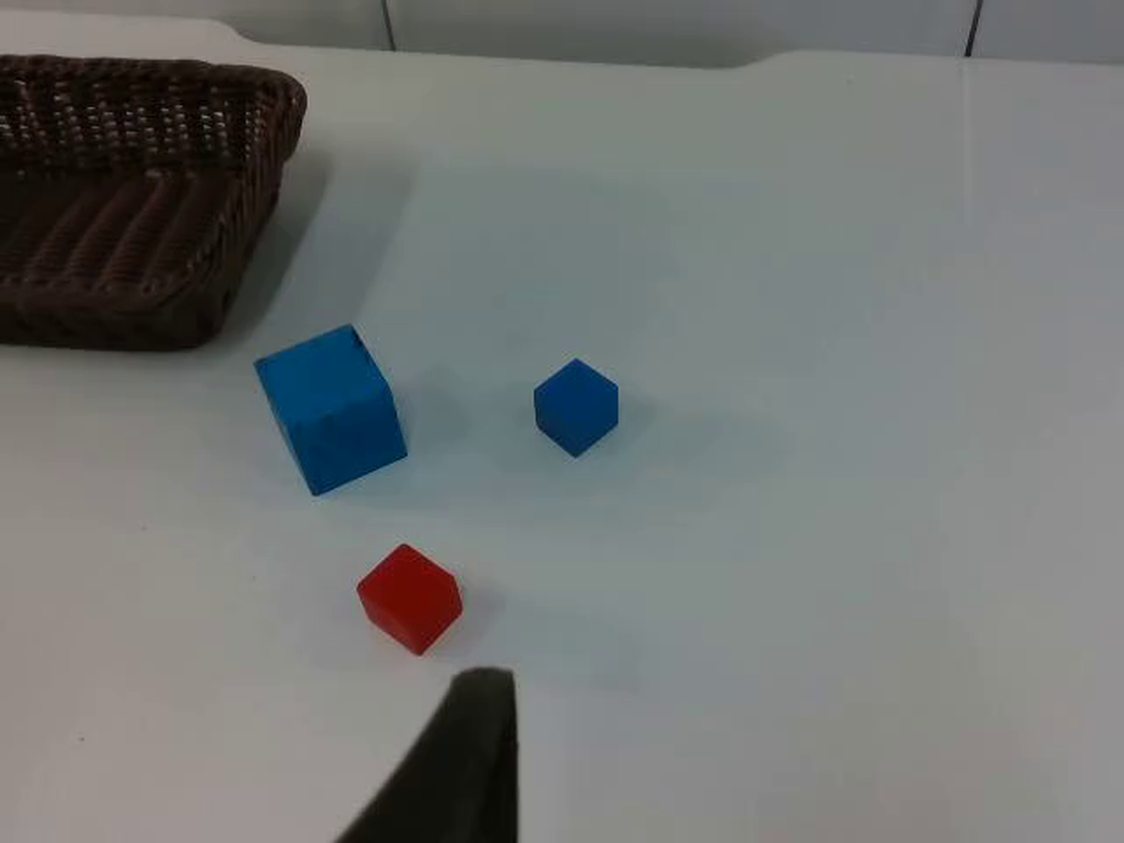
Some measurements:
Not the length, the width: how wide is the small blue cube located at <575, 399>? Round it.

0.04 metres

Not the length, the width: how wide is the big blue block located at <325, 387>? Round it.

0.05 metres

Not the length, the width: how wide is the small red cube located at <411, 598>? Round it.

0.04 metres

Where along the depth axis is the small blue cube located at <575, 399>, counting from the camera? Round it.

0.50 metres

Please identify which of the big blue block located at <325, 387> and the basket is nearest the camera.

the big blue block

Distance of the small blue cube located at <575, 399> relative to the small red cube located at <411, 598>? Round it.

0.12 metres

